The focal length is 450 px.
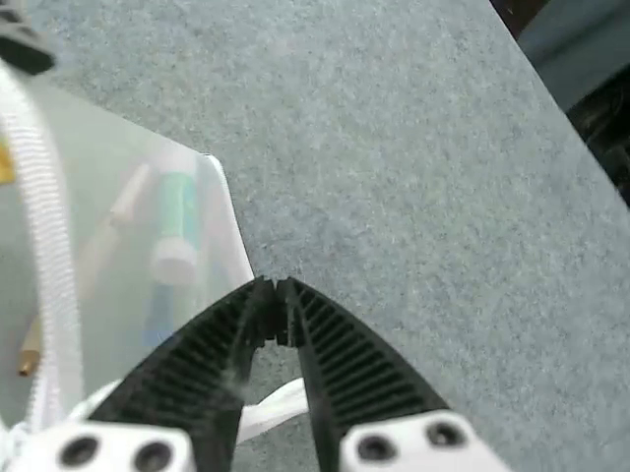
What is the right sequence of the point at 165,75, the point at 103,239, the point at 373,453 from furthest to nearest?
the point at 165,75
the point at 103,239
the point at 373,453

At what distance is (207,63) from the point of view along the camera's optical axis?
1.122ft

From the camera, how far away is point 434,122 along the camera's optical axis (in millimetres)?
397

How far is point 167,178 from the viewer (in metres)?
0.296

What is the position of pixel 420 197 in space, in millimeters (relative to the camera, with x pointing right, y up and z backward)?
(93, 30, -372)

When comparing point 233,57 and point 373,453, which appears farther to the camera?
point 233,57

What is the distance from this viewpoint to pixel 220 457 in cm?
8.9

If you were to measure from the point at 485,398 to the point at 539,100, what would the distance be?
0.294 metres

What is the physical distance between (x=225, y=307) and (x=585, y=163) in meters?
0.448

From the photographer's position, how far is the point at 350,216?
0.346m

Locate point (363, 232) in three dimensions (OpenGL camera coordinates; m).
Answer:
(0.042, 0.000, -0.346)

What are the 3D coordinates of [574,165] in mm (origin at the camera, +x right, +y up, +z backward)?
(258, 65, -437)

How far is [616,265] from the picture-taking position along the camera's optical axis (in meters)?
0.418

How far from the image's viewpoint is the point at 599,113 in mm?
1374

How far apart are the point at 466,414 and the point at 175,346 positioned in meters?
0.294

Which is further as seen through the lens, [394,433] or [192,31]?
[192,31]

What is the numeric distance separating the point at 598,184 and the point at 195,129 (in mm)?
384

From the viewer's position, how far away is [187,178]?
30.8 cm

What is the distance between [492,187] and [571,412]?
0.194 meters

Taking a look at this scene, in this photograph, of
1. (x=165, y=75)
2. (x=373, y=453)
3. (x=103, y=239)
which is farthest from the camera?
(x=165, y=75)

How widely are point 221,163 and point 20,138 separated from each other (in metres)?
0.214

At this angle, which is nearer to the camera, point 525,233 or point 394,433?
point 394,433

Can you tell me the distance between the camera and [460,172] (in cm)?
39.1
